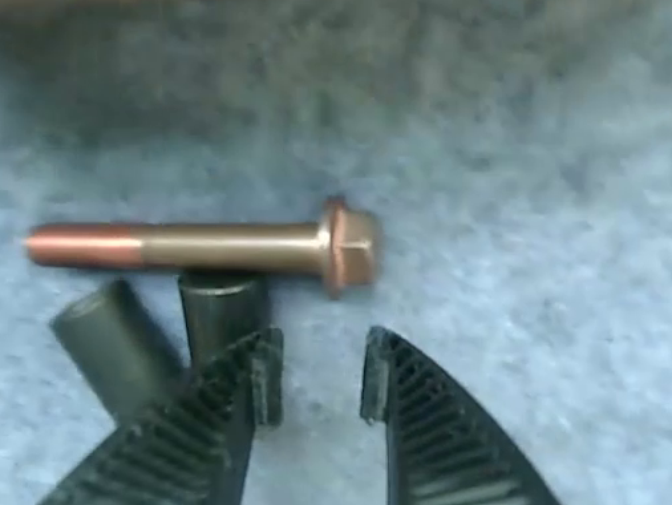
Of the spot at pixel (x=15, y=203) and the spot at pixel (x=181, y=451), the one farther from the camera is the spot at pixel (x=15, y=203).
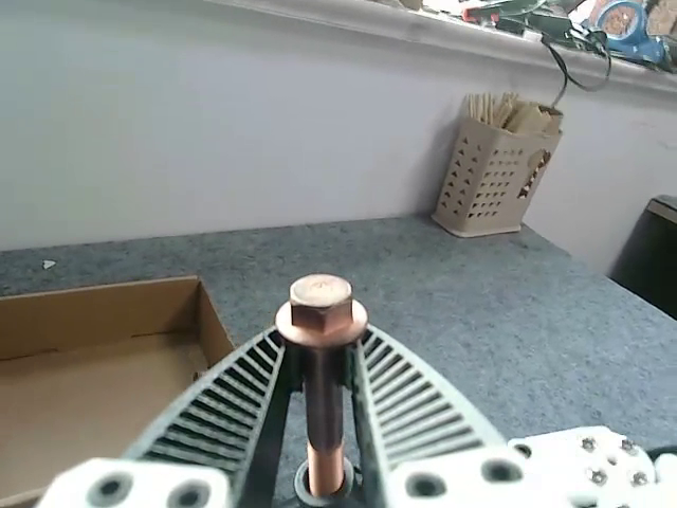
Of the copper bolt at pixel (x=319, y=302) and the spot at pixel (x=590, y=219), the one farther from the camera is the spot at pixel (x=590, y=219).
